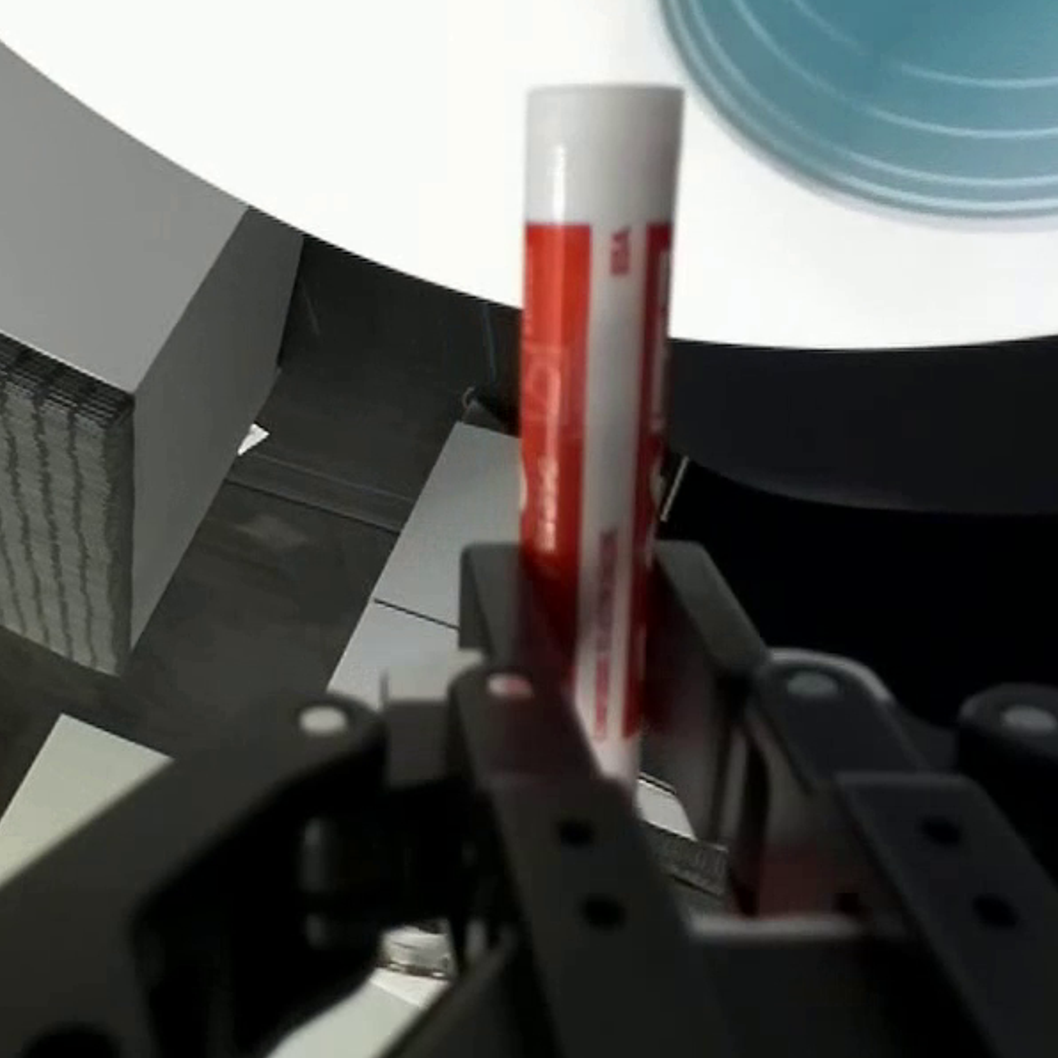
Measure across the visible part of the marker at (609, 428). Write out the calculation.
True span ~ 1.6 cm
Opposite edges: (520, 423), (660, 432)
Span in the image = sqrt((660 - 520)**2 + (432 - 423)**2) = 140 px
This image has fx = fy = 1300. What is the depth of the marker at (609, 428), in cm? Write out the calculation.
Depth = focal length * true span / span in the image = 1300 * 1.6 / 140 = 14.9 cm
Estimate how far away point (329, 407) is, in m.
2.123
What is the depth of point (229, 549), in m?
2.837
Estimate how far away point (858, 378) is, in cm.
81.0
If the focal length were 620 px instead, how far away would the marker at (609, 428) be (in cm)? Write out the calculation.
Depth = focal length * true span / span in the image = 620 * 1.6 / 140 = 7.1 cm
